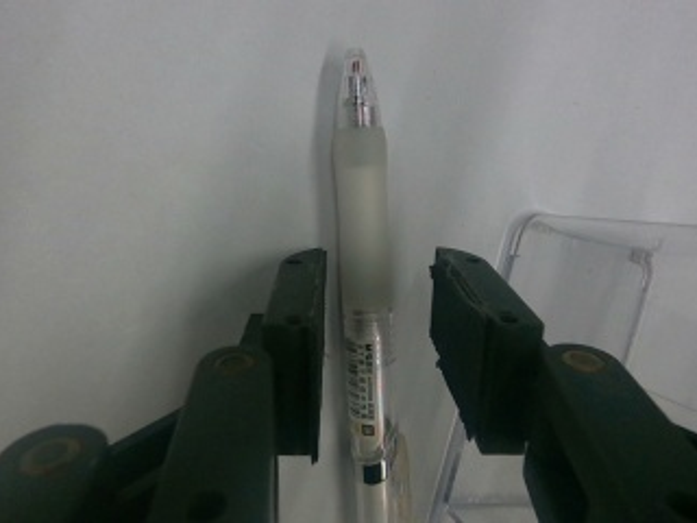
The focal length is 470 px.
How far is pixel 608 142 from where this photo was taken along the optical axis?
0.444 ft

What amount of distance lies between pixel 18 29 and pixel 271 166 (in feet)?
0.164

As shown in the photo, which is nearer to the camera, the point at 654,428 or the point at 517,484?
the point at 654,428

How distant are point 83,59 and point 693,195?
0.173m

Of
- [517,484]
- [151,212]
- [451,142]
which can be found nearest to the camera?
[151,212]

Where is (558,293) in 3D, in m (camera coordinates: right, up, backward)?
(0.060, -0.009, -0.137)

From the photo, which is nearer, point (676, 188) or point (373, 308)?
point (373, 308)

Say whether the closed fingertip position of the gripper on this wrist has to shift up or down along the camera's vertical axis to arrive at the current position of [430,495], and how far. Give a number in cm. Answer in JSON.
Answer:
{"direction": "down", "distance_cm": 5.7}

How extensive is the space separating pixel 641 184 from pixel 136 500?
15.2 centimetres

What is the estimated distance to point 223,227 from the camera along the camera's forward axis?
0.099 metres

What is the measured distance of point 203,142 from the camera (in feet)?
0.310

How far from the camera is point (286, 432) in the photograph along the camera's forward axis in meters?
0.069

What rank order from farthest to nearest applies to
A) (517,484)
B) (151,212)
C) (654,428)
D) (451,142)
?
(517,484) → (451,142) → (151,212) → (654,428)

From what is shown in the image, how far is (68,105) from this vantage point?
8.4 centimetres

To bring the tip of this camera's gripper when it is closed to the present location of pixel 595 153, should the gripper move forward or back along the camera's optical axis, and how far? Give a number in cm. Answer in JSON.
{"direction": "forward", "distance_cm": 2.2}

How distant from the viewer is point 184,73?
0.091 m

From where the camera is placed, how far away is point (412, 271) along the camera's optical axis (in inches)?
4.64

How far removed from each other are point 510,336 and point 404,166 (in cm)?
5.4

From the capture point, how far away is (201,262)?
9.8 cm

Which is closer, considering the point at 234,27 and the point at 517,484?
the point at 234,27

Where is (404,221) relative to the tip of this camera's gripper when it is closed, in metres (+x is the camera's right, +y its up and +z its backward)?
(0.007, 0.018, -0.002)

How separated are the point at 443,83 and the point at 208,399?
90 mm

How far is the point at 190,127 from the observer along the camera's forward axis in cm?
9.3

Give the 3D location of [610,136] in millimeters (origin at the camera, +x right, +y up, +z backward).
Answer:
(74, 35, -135)

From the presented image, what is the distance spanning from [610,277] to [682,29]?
0.245 feet

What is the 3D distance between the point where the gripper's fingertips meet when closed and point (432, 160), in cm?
3.6

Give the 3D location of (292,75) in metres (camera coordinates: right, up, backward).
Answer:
(-0.012, 0.039, -0.099)
